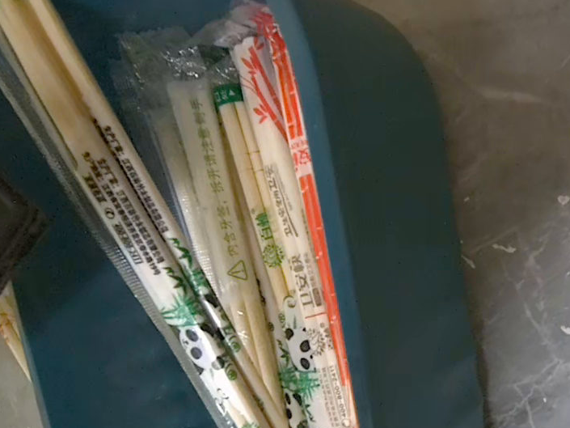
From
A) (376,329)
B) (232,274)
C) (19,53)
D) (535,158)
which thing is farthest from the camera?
(232,274)

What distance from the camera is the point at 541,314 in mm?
148

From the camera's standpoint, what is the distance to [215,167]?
0.214 m

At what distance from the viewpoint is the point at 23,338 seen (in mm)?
224

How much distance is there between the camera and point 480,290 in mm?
163

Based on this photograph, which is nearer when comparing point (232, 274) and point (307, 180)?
point (307, 180)

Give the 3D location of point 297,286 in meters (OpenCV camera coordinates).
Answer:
(0.005, 0.024, 0.197)

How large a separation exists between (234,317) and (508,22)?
0.133 m

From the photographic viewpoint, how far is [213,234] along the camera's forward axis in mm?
212

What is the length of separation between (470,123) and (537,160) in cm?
2.4

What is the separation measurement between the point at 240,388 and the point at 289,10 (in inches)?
4.58

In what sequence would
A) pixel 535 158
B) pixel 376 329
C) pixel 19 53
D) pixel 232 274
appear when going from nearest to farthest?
1. pixel 376 329
2. pixel 535 158
3. pixel 19 53
4. pixel 232 274

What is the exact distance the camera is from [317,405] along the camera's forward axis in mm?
196

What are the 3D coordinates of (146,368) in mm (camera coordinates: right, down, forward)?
(-51, 58, 238)

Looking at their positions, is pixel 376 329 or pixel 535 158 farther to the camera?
pixel 535 158

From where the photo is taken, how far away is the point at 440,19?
167 mm

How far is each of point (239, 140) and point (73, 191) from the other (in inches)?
2.17

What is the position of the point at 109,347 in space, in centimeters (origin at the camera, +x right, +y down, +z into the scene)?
(-6.1, 4.8, 23.3)

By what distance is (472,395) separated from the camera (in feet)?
0.508

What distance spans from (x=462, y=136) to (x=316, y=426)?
11.0 cm

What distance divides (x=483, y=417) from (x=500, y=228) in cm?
6.0

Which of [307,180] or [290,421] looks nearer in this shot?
[307,180]

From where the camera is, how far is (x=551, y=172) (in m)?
0.143
